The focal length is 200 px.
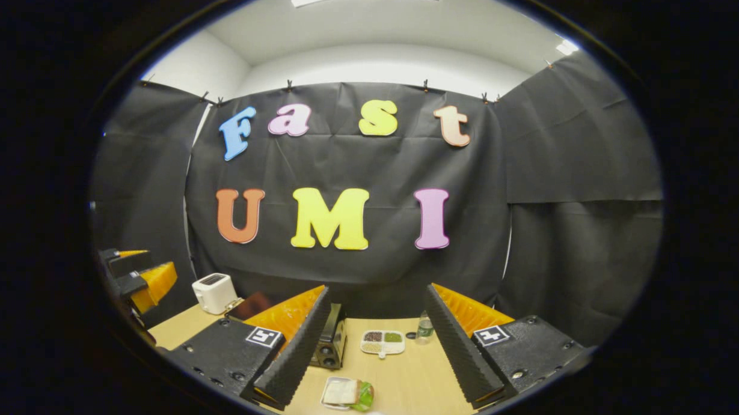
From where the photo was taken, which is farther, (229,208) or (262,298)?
(229,208)

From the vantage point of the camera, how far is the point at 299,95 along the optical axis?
0.894m

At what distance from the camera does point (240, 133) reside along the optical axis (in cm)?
83.0

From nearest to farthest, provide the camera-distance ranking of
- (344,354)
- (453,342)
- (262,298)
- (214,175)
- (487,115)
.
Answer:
1. (453,342)
2. (344,354)
3. (262,298)
4. (214,175)
5. (487,115)

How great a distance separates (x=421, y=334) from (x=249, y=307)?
1.966 ft

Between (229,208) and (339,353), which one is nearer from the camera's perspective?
(339,353)

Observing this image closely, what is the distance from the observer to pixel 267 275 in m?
0.807

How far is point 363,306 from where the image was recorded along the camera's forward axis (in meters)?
0.825

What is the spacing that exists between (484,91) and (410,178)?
39.56 inches

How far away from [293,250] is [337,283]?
0.876 feet

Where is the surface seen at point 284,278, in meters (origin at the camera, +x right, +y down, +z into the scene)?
(-0.410, 0.383, 0.808)

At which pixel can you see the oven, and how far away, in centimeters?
(331, 344), 36.9 centimeters

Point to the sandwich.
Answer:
(347, 393)

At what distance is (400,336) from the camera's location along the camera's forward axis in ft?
1.888

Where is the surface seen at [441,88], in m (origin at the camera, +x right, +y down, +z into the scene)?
(0.450, -0.866, 0.942)

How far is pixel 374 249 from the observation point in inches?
33.44

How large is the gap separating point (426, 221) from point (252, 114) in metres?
1.175

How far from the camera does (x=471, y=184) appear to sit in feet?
2.842

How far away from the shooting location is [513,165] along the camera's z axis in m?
0.790
